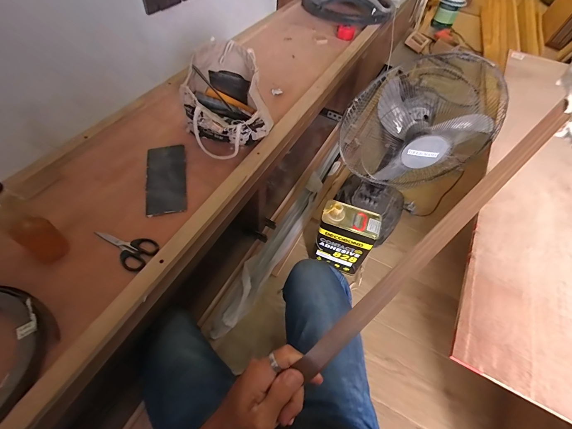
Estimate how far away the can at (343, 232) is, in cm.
88.4
